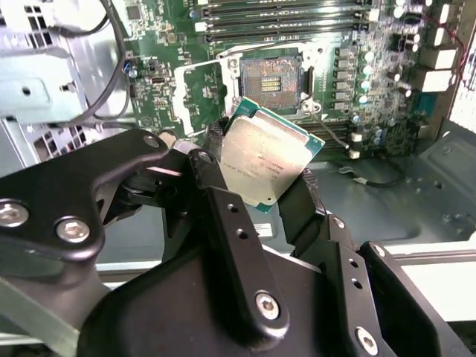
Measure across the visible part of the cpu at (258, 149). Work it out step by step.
True size ≈ 4.6 cm
Opposite edges: (226, 122), (294, 180)
Size in pixels = √((294 − 226)² + (180 − 122)²) = 89 px
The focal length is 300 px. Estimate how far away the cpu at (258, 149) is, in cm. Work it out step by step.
Depth = focal length × true size ÷ size in pixels = 300 × 4.6 ÷ 89 = 15.5 cm
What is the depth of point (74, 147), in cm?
30.2
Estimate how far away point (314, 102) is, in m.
0.302
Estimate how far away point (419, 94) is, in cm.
29.5
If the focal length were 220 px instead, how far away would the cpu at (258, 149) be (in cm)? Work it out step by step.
Depth = focal length × true size ÷ size in pixels = 220 × 4.6 ÷ 89 = 11.4 cm
